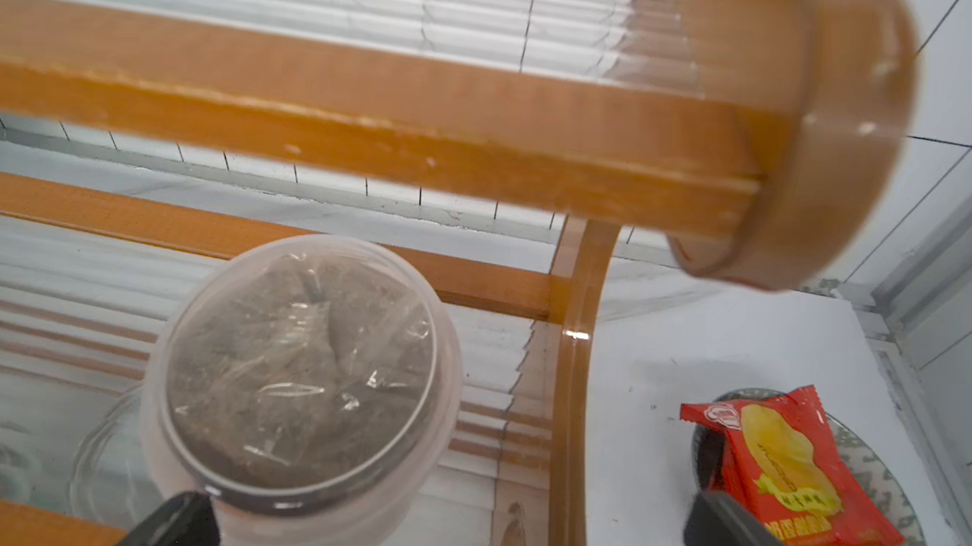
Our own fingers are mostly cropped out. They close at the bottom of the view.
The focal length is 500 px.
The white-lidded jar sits 4.9 cm from the gripper's fingertips.
